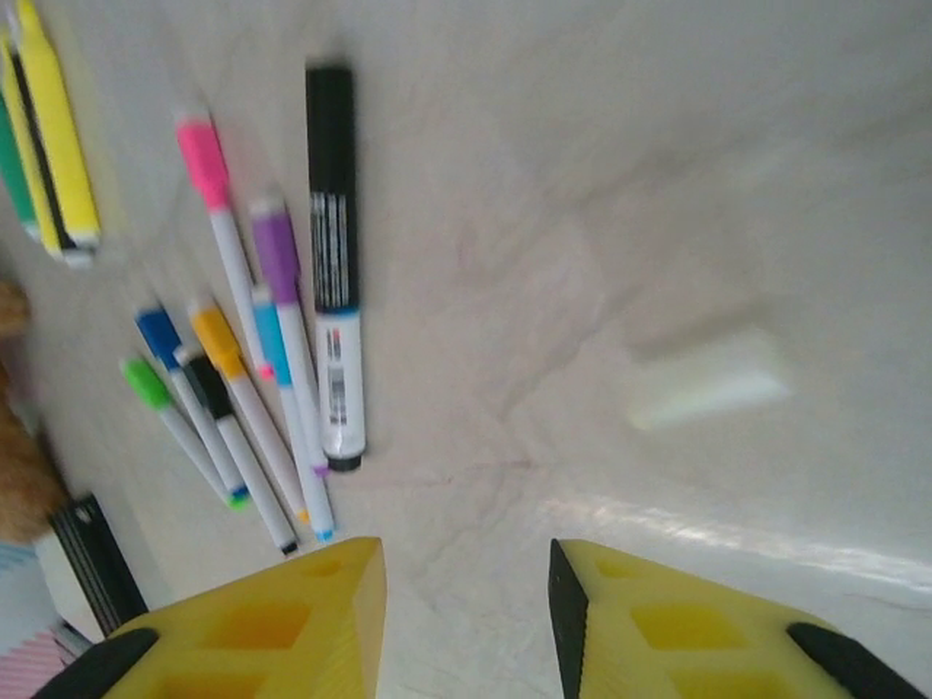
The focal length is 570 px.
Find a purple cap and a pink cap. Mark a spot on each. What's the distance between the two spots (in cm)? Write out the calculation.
Purple cap: pixel (273, 236), depth ≈ 21.6 cm
Pink cap: pixel (195, 131), depth ≈ 22.7 cm
Offset across the image ≈ 5.7 cm
Depth offset = 22.7 - 21.6 = 1.1 cm
Distance = √(offset across the image² + depth offset²) = √(5.7² + 1.1²) = 5.8 cm
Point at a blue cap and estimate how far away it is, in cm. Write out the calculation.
Pixel: (153, 321)
Opposite edges: (147, 309), (177, 369)
Apparent size = √((177 - 147)² + (369 - 309)²) = 67 px
True size ≈ 3.5 cm
Distance from the camera = focal length · true size / apparent size = 570 · 3.5 / 67 = 29.8 cm
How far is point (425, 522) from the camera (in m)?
0.220
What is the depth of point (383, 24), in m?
0.173
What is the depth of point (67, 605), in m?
0.585
